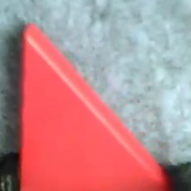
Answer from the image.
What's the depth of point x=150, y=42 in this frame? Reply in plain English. Its depth is about 9.9cm.
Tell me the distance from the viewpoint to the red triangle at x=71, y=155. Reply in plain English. That's 10.6cm.
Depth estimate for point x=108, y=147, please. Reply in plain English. 10.4cm, roughly.
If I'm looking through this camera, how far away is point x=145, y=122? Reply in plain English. Approximately 11.1cm.
